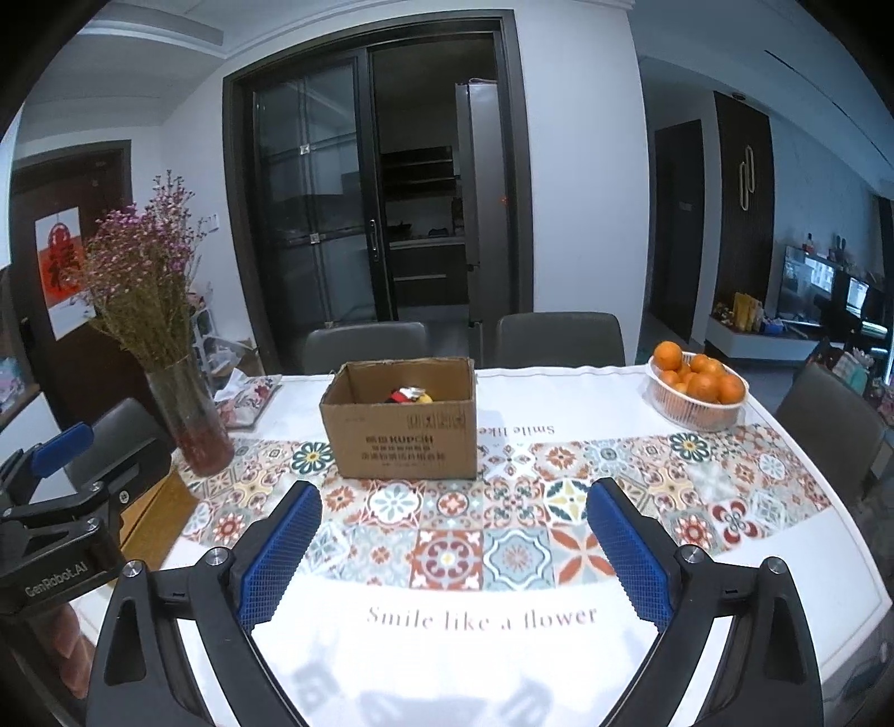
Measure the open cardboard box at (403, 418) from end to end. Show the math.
Actual span ≈ 23.1 cm
Opposite edges: (322, 420), (476, 418)
Span in the image = √((476 - 322)² + (420 - 418)²) = 154 px
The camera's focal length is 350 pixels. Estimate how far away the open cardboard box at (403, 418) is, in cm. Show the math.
Depth = focal length × actual span / span in the image = 350 × 23.1 / 154 = 52.5 cm
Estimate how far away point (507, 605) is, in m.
0.35
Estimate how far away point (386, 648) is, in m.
0.31
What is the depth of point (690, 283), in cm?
248.4
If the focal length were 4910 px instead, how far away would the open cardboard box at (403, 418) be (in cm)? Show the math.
Depth = focal length × actual span / span in the image = 4910 × 23.1 / 154 = 736.5 cm
